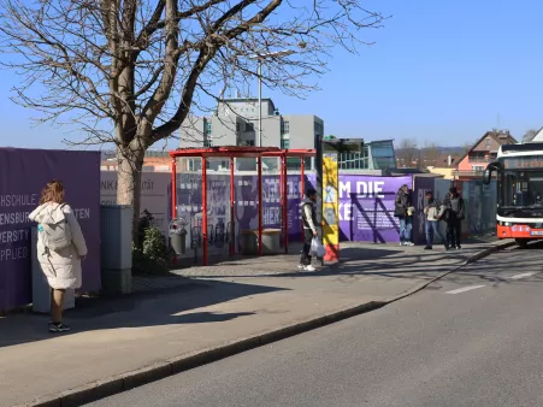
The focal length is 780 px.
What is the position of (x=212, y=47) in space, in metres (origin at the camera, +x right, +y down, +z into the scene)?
(-1.08, -2.84, 14.19)

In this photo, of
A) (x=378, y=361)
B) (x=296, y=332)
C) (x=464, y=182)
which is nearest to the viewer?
(x=378, y=361)

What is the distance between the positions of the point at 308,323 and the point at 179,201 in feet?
27.0

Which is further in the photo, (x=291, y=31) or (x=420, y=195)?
(x=420, y=195)

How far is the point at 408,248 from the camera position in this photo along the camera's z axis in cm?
2233

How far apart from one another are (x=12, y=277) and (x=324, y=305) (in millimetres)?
4514

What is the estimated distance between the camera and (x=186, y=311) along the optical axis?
36.2ft

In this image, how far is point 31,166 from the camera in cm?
1052

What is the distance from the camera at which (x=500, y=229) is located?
24089 mm

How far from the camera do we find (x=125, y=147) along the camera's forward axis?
14.7 metres

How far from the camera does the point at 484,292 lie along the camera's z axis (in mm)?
14127

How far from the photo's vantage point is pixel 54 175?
11.0 m

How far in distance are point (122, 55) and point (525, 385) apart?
9.89 m

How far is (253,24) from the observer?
47.1 feet

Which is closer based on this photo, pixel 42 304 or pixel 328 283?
pixel 42 304

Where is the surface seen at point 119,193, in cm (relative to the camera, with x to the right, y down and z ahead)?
(-292, -20, 1495)

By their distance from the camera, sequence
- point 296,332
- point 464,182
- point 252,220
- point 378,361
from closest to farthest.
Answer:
point 378,361 → point 296,332 → point 252,220 → point 464,182

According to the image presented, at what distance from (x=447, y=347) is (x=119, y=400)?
13.2 ft

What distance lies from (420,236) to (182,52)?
12377 millimetres

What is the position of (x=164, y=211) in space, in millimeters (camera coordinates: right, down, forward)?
(-2463, 180, 17866)

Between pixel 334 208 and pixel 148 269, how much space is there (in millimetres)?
5269

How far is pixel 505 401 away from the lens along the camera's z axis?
658cm

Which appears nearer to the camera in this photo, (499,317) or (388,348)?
(388,348)
